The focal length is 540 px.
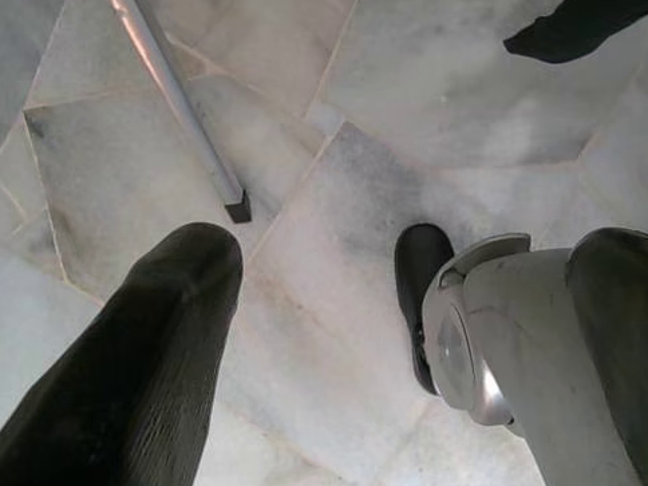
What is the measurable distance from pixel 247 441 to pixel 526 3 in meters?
0.60

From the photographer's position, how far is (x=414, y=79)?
0.60 meters

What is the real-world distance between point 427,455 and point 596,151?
400 millimetres

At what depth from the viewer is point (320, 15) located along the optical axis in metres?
0.61

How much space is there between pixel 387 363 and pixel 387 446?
0.329 feet

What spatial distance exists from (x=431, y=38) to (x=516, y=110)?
0.413 ft

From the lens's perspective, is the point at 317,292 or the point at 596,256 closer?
the point at 596,256

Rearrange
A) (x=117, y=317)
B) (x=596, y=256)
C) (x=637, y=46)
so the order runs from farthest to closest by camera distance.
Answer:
(x=637, y=46) > (x=596, y=256) > (x=117, y=317)

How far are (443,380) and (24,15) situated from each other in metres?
0.62

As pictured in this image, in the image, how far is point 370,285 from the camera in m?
0.62

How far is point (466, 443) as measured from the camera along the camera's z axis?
0.62 metres

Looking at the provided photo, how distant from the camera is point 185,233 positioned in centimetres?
9.5

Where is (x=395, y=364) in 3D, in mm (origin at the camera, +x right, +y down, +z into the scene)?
(83, 140, 621)

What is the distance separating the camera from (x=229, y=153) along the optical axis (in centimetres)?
63.2

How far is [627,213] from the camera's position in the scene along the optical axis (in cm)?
58.7

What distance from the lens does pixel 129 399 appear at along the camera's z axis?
59mm

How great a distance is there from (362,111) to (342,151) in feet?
0.17

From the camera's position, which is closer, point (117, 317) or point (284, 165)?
point (117, 317)

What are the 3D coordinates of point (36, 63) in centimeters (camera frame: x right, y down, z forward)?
(-33.4, -21.0, 64.9)

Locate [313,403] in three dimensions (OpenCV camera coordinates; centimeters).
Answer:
(-1.1, 18.7, 63.8)

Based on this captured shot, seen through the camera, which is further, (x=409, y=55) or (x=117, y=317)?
(x=409, y=55)

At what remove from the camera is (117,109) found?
2.103ft

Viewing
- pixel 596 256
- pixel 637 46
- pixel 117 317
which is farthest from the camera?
pixel 637 46
